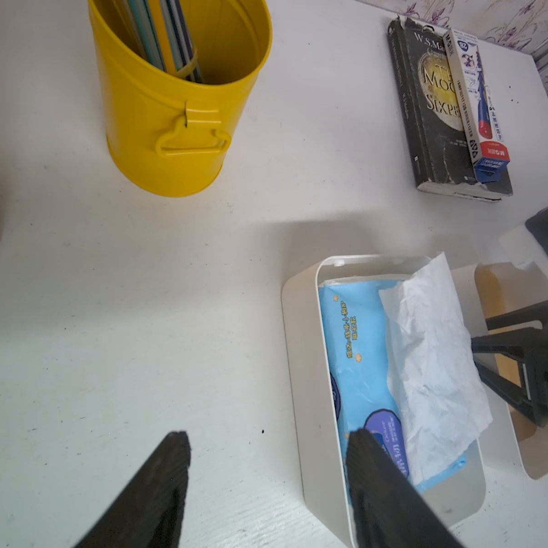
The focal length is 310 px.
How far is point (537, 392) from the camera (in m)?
0.215
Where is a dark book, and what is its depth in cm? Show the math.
Pixel: (427, 90)
Edges: (388, 27), (470, 197)
Apparent span = sqrt((470 - 388)^2 + (197 - 27)^2) = 189 px
Real span: about 23.0 cm
Distance = focal length * real span / apparent span = 310 * 23.0 / 189 = 37.7 cm
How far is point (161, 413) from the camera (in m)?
0.208
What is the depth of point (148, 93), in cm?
15.0
